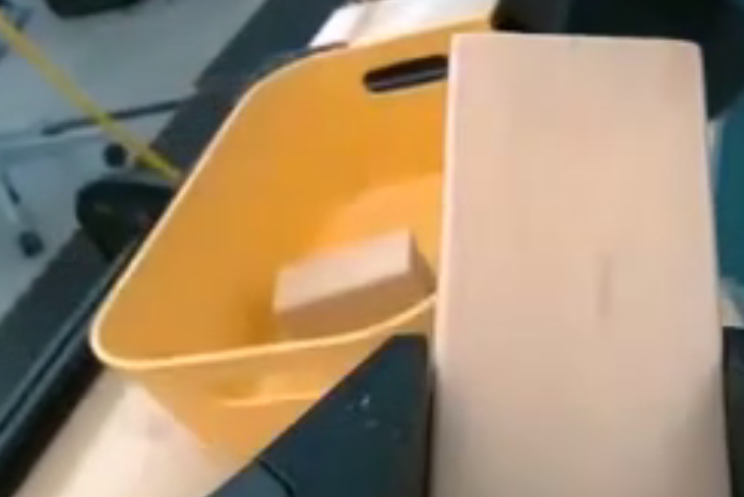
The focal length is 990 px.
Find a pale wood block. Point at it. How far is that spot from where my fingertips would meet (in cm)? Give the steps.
Where the fingertips would meet: at (566, 399), depth ~ 11.0 cm
Pale wood block: at (577, 495), depth ~ 8.7 cm
Ahead = object depth - fingertip depth = 8.7 - 11.0 = -2.3 cm
Right of the fingertips ~ -0.1 cm
Down from the fingertips ~ 0.5 cm
Straight-line distance = sqrt(ahead**2 + right**2 + down**2) = sqrt((-2.3)**2 + (-0.1)**2 + 0.5**2) = 2.4 cm
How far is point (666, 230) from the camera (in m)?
0.098
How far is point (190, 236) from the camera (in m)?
0.411
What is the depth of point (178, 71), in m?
3.197
